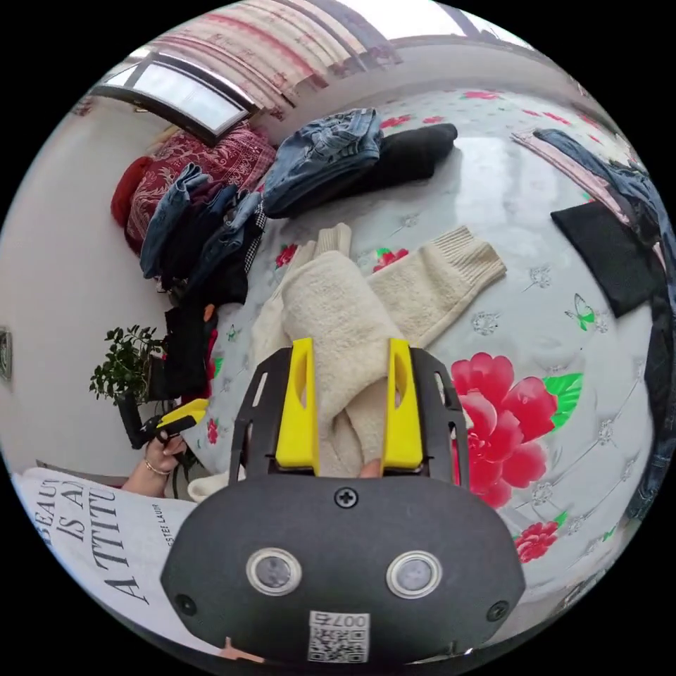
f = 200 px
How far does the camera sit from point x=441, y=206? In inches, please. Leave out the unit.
10.5
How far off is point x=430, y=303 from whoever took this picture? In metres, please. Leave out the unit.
0.231
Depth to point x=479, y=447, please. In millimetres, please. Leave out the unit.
170
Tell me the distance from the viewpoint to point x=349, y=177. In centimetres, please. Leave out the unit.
33.5
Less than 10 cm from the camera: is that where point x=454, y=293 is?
No.
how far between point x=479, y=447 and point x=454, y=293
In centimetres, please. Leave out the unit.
18.4
